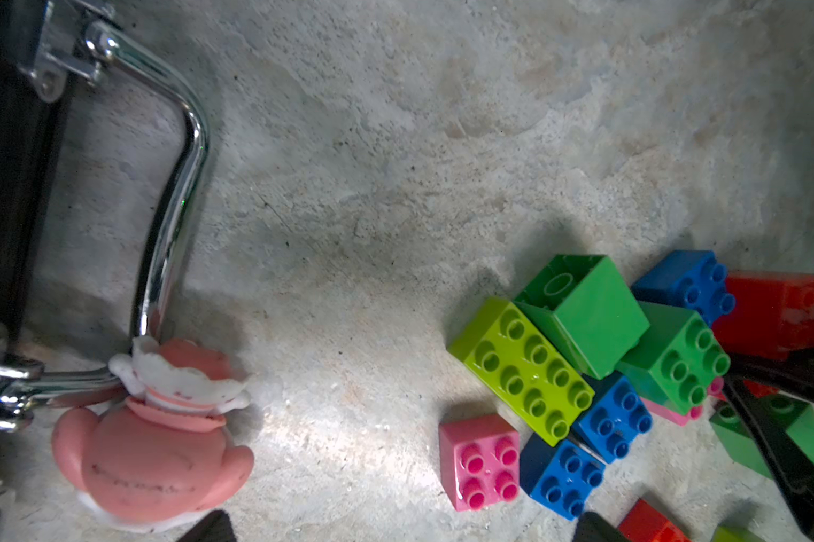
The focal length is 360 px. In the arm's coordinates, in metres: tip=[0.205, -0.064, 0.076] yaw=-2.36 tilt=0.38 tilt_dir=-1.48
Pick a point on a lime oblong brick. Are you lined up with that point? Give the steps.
Lime oblong brick: pixel (500, 346)
Going straight down, the gripper lands at: (365, 412)
Gap right in the image ≈ 0.054 m
Gap up in the image ≈ 0.030 m
Image right, in the arm's axes = (cos(yaw), sin(yaw)) = (cos(-2.36), sin(-2.36)) = (-0.710, -0.704)
Image up, in the arm's axes = (-sin(yaw), cos(yaw)) = (0.704, -0.710)
Move = gap right × image right + gap up × image up = 0.054 × (-0.710, -0.704) + 0.030 × (0.704, -0.710) = (-0.017, -0.059) m
New position = tip + move = (0.205, -0.064) + (-0.017, -0.059) = (0.188, -0.123) m
Distance to move = √((-0.017)² + (-0.059)²) = 0.061 m
Lined up (within 0.02 m)? 0.061 ≥ 0.02, so no
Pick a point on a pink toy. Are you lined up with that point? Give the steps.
Pink toy: pixel (479, 444)
Going straight down, the gripper lands at: (365, 412)
Gap right in the image ≈ 0.047 m
Gap up in the image ≈ -0.011 m
Image right, in the arm's axes = (cos(yaw), sin(yaw)) = (cos(-2.36), sin(-2.36)) = (-0.710, -0.704)
Image up, in the arm's axes = (-sin(yaw), cos(yaw)) = (0.704, -0.710)
Move = gap right × image right + gap up × image up = 0.047 × (-0.710, -0.704) + (-0.011) × (0.704, -0.710) = (-0.041, -0.025) m
New position = tip + move = (0.205, -0.064) + (-0.041, -0.025) = (0.164, -0.089) m
Distance to move = √((-0.041)² + (-0.025)²) = 0.048 m
Lined up (within 0.02 m)? 0.048 ≥ 0.02, so no
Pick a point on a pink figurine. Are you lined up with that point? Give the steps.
Pink figurine: pixel (150, 462)
Going straight down, the gripper lands at: (365, 412)
Gap right in the image ≈ -0.070 m
Gap up in the image ≈ 0.008 m (measured in the arm's xy plane; from this camera angle, the point appears below the landing spot)
Image right, in the arm's axes = (cos(yaw), sin(yaw)) = (cos(-2.36), sin(-2.36)) = (-0.710, -0.704)
Image up, in the arm's axes = (-sin(yaw), cos(yaw)) = (0.704, -0.710)
Move = gap right × image right + gap up × image up = -0.070 × (-0.710, -0.704) + 0.008 × (0.704, -0.710) = (0.055, 0.044) m
New position = tip + move = (0.205, -0.064) + (0.055, 0.044) = (0.260, -0.020) m
Distance to move = √(0.055² + 0.044²) = 0.070 m
Lined up (within 0.02 m)? 0.070 ≥ 0.02, so no
